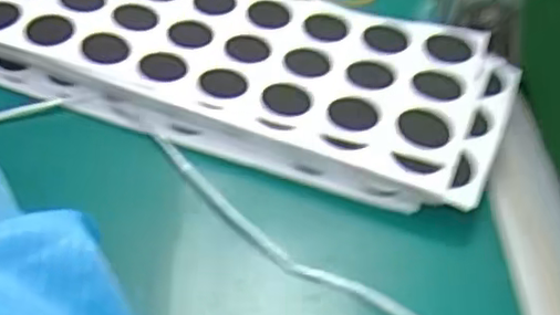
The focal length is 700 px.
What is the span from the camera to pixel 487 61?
0.42m

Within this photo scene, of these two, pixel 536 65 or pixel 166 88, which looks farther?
pixel 536 65

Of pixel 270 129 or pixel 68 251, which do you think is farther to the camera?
pixel 270 129

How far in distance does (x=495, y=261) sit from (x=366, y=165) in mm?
77

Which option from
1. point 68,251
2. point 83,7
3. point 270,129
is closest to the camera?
point 68,251

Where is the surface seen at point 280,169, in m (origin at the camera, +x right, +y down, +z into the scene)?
(0.000, 0.007, 0.381)

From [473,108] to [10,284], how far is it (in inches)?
10.14

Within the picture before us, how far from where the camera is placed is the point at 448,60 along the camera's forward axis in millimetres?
412

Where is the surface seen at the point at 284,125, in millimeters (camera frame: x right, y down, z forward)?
(2, -17, 371)

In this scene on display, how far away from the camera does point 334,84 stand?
1.306 feet

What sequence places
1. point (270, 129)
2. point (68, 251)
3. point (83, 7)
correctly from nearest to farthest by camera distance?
point (68, 251) → point (270, 129) → point (83, 7)

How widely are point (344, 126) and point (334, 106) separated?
0.052ft

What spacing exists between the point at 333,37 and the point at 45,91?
176 millimetres

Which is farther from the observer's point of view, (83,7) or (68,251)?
(83,7)

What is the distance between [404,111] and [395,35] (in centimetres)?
7.1

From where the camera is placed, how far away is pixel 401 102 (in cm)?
38.6

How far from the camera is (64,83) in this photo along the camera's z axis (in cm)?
40.8

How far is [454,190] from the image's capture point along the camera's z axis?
34.9 cm

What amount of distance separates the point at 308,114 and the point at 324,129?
0.01 m

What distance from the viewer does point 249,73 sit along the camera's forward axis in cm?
40.1

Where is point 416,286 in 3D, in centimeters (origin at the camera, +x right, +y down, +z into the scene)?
(7.0, 6.7, 37.0)

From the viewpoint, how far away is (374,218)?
1.196 ft
